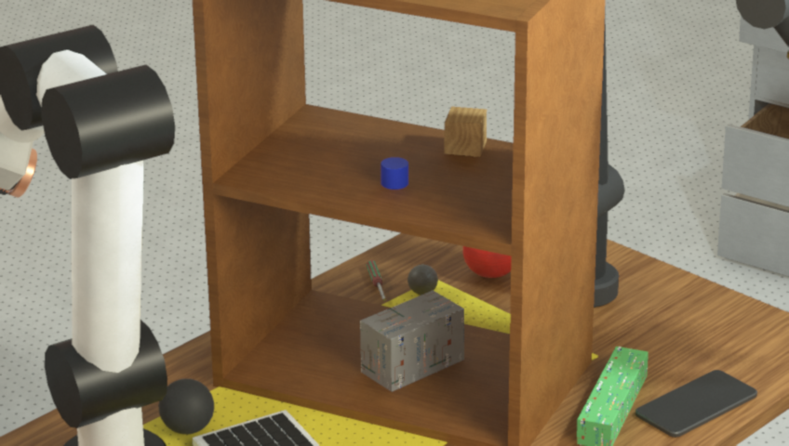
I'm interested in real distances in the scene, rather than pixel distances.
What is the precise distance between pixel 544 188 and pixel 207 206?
0.43 m

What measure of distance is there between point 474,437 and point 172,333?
1.79 metres

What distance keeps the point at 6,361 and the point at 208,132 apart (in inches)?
69.99

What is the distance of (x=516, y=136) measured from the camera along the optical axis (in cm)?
255.5

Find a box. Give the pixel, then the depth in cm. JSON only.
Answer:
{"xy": [412, 340], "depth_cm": 286.3}

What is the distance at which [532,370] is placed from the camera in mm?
2739

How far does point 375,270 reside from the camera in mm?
3157

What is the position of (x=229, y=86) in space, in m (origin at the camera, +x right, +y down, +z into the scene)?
(-0.204, -0.168, 2.764)

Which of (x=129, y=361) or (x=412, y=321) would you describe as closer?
(x=129, y=361)

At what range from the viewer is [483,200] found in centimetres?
272.6

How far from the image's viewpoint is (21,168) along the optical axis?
8.905 ft

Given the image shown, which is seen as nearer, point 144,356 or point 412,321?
point 144,356

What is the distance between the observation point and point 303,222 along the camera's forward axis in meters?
3.04

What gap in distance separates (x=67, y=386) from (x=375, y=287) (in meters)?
0.64

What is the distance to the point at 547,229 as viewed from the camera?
2.69 metres

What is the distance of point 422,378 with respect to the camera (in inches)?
114.24

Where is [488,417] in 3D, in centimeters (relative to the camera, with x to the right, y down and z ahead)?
(11.9, 24.5, 281.8)

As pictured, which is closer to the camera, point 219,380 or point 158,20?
point 219,380
